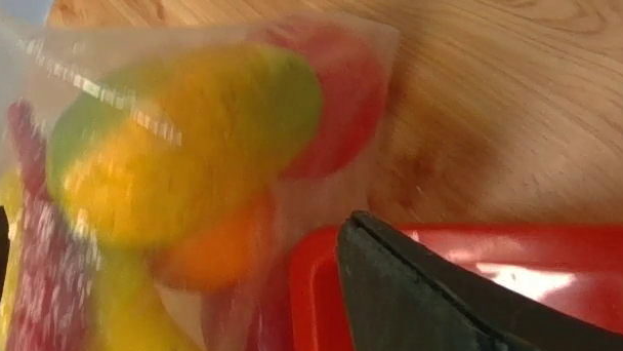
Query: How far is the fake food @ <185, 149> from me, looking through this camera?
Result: About 23.5 cm
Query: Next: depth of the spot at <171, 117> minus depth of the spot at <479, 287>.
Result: About 12.8 cm
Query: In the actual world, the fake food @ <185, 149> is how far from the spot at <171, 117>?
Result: About 1.3 cm
